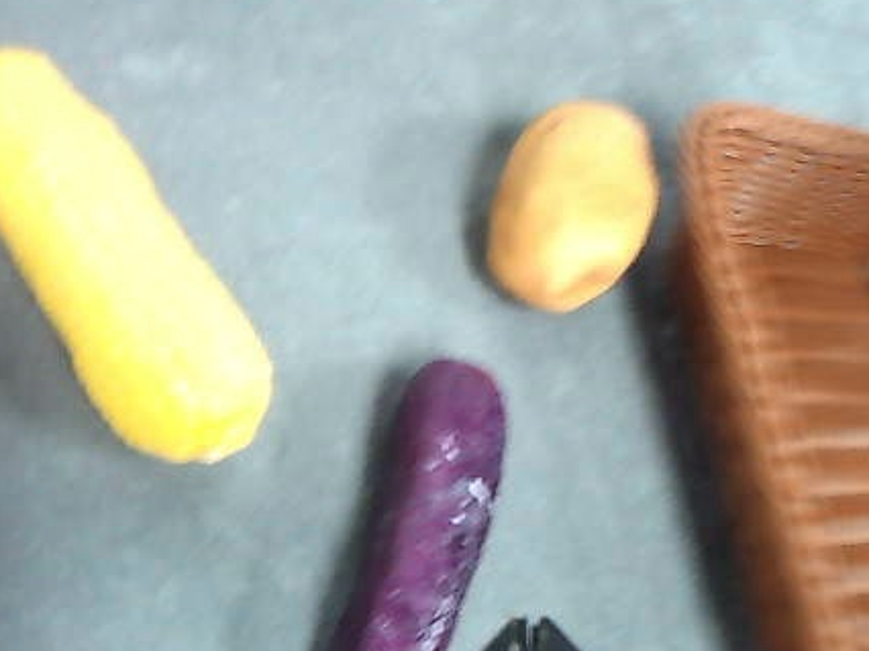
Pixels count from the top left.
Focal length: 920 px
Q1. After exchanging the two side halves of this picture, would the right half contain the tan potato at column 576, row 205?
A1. no

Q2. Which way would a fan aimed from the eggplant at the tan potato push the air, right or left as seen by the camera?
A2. right

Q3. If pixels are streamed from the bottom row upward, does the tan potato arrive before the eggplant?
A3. no

